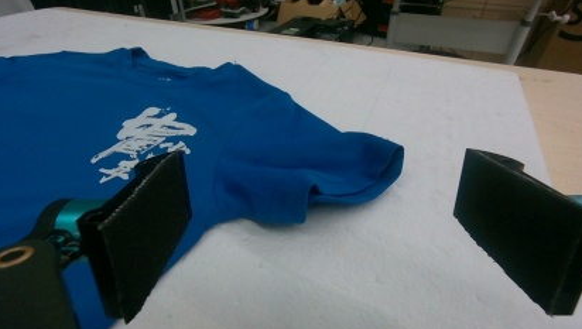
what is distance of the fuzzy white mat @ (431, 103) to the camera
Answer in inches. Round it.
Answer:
11 in
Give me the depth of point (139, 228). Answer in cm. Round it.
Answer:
7 cm
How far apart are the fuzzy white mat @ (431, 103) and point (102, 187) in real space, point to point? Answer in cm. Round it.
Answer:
26 cm
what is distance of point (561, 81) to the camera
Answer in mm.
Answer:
337 mm
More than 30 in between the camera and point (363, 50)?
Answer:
no
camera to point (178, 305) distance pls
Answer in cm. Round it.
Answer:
13 cm
